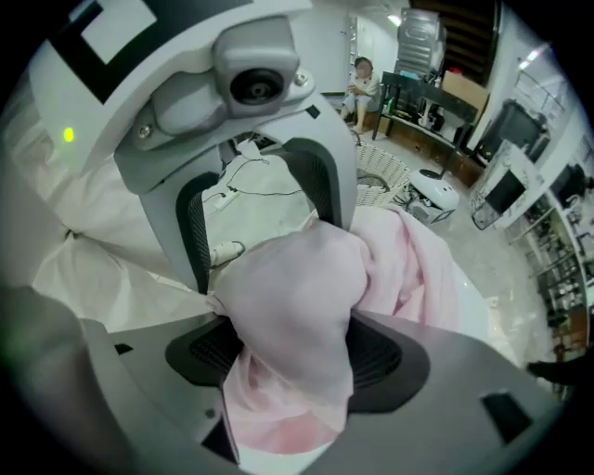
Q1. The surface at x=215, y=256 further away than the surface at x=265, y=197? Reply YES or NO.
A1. NO

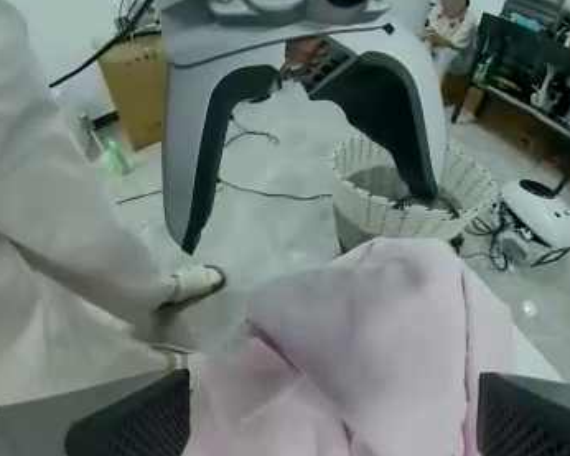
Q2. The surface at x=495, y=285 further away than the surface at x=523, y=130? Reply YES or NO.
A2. NO

